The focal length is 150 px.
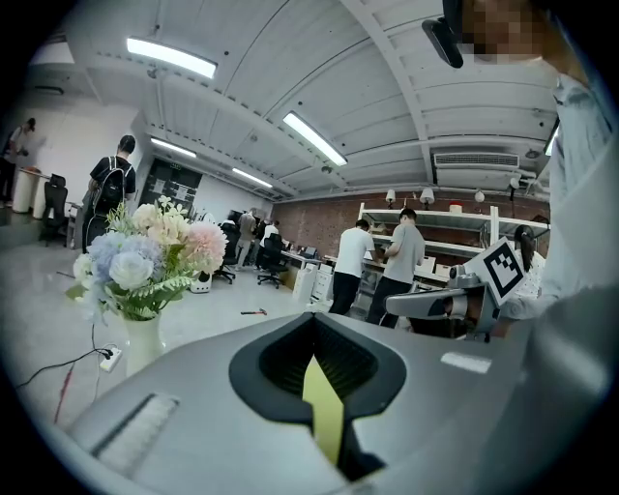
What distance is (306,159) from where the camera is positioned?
2694mm

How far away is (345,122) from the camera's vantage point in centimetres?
171.9

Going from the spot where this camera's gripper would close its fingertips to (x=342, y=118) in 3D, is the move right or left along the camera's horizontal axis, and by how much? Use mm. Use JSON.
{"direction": "right", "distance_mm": 436}

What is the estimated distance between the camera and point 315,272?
2.87 metres

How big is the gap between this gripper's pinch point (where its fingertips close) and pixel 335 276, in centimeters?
189.1

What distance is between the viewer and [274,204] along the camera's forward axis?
584.9cm

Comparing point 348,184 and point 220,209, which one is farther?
point 220,209

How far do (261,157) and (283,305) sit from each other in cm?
336.3

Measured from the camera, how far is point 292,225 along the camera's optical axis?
4844 mm

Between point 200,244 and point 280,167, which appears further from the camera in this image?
point 280,167

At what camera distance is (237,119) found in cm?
193.6

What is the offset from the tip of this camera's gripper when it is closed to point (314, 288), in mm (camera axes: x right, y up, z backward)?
(63, -829, -2805)

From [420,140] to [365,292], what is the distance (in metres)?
2.34

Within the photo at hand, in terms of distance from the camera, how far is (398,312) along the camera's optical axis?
0.562ft

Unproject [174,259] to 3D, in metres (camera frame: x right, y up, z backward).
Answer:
(-0.147, -0.015, -0.124)

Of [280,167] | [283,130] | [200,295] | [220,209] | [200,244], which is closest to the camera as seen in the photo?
[200,244]

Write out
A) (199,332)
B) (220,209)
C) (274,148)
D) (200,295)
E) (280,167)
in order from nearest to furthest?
(199,332)
(200,295)
(274,148)
(280,167)
(220,209)

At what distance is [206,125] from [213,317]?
3.43 metres

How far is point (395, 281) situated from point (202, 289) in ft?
7.88

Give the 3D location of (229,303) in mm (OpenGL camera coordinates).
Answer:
(-1124, -796, -1790)

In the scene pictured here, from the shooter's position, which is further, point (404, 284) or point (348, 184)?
point (348, 184)

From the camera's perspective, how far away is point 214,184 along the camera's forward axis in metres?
4.19

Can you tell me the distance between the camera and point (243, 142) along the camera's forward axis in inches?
103.22

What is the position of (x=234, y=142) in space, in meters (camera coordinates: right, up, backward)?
(-1.707, 2.294, -2.643)

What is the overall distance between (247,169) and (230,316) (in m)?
3.76

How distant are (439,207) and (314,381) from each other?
3012 mm

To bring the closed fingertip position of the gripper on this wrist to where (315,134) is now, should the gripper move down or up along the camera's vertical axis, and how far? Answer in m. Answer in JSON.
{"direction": "up", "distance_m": 1.543}
